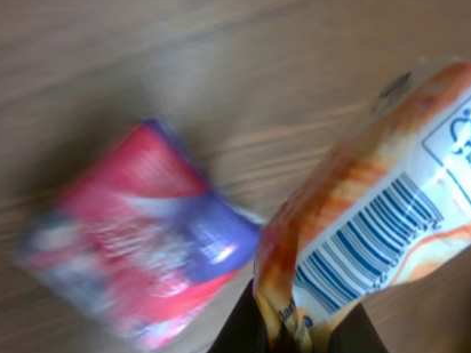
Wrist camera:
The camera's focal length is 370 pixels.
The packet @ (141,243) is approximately 12.3 centimetres in width.
